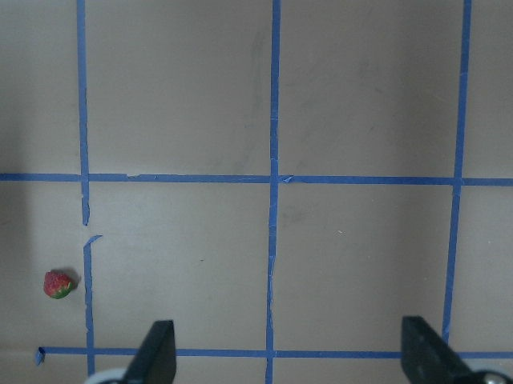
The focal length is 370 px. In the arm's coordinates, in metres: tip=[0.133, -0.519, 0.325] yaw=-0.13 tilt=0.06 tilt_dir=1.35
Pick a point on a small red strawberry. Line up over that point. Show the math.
Small red strawberry: at (58, 286)
Going straight down, the gripper lands at: (268, 226)
Gap right in the image ≈ -0.269 m
Gap up in the image ≈ -0.069 m
Image right, in the arm's axes = (cos(yaw), sin(yaw)) = (cos(-0.13), sin(-0.13)) = (0.992, -0.130)
Image up, in the arm's axes = (-sin(yaw), cos(yaw)) = (0.130, 0.992)
Move = gap right × image right + gap up × image up = -0.269 × (0.992, -0.130) + (-0.069) × (0.130, 0.992) = (-0.276, -0.033) m
Target = tip + move = (0.133, -0.519) + (-0.276, -0.033) = (-0.143, -0.552) m
Distance to move = √((-0.276)² + (-0.033)²) = 0.278 m
Lined up to begin with (within 0.02 m)? 0.278 ≥ 0.02, so no
